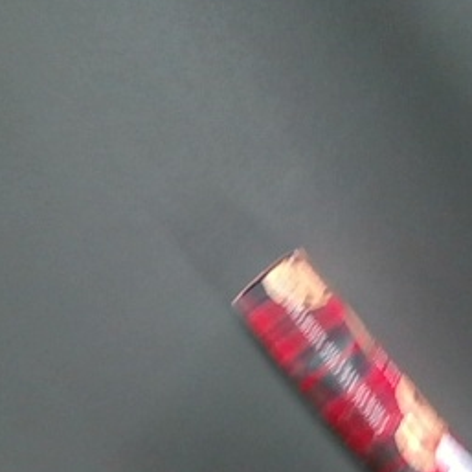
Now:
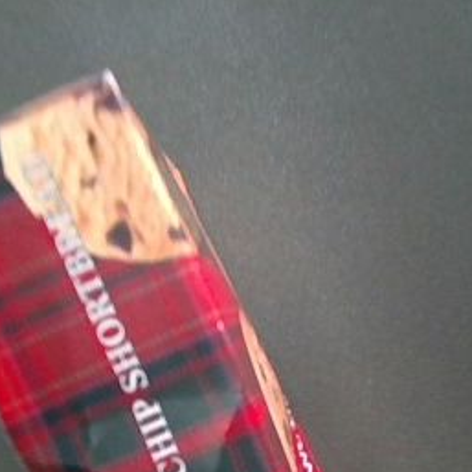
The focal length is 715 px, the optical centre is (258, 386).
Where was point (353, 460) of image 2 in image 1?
[401, 332]
